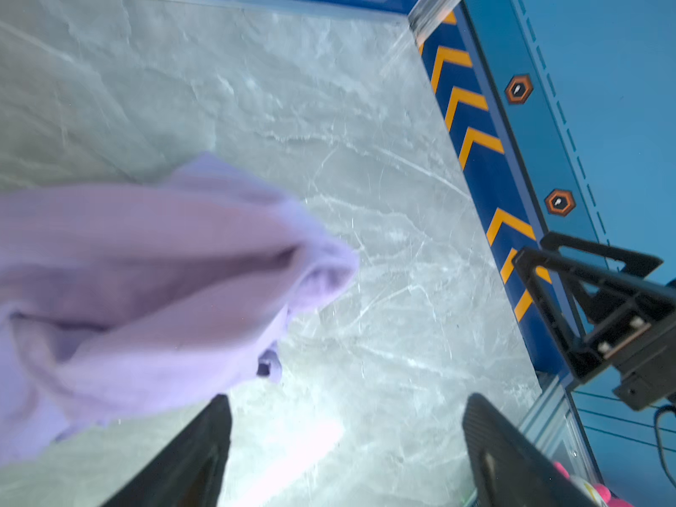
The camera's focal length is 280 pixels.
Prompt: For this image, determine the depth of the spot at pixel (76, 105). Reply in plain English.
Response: The camera's distance to the spot at pixel (76, 105) comes out to 27.5cm.

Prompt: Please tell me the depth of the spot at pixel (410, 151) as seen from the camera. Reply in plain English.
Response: Relative to the camera, the spot at pixel (410, 151) sits at a depth of 47.1cm.

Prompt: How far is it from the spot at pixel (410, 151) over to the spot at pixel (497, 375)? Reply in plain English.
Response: Measured in 3D, the distance from the spot at pixel (410, 151) to the spot at pixel (497, 375) is 38.9cm.

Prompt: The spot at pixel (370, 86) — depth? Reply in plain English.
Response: The distance from the camera to the spot at pixel (370, 86) is 45.3cm.

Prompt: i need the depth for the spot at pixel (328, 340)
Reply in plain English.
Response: From the lens, the spot at pixel (328, 340) is about 35.0cm away.

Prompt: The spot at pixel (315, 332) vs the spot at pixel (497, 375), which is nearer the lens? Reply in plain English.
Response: Of the two, the spot at pixel (315, 332) and the spot at pixel (497, 375), the one nearest the camera is the spot at pixel (315, 332).

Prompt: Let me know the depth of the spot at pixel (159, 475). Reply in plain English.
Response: In camera coordinates, the spot at pixel (159, 475) has a depth of 6.3cm.

